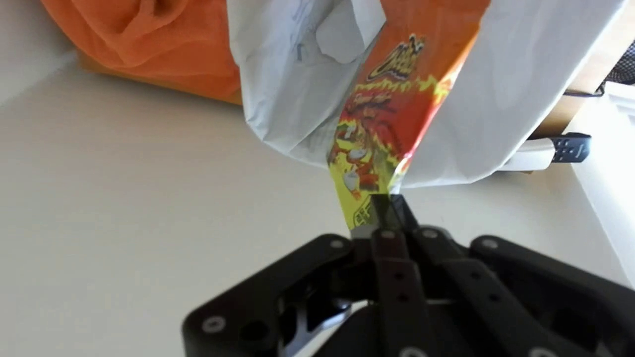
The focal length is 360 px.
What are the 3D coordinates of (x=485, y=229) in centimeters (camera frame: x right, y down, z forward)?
(23.2, 6.9, 51.1)

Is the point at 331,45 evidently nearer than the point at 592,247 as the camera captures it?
Yes

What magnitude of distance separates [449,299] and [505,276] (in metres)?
0.026

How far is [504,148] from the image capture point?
0.268 meters

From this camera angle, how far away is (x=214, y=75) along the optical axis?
1.854 ft

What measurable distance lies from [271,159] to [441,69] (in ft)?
1.462

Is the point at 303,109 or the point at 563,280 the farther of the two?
the point at 303,109

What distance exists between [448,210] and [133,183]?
0.448 m

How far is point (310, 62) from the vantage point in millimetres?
349

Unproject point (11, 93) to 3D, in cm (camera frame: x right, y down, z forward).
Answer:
(-49.9, -14.0, 59.0)

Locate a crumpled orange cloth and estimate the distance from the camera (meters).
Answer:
(158, 45), 0.456 meters

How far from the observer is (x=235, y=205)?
50.7 centimetres

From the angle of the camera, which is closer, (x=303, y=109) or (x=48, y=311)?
(x=303, y=109)

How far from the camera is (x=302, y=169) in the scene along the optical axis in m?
0.569

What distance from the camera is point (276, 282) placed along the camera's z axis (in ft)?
0.328

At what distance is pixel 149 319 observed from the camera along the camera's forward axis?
39.2 centimetres

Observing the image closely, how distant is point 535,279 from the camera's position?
105mm

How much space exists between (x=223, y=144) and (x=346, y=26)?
0.308 metres
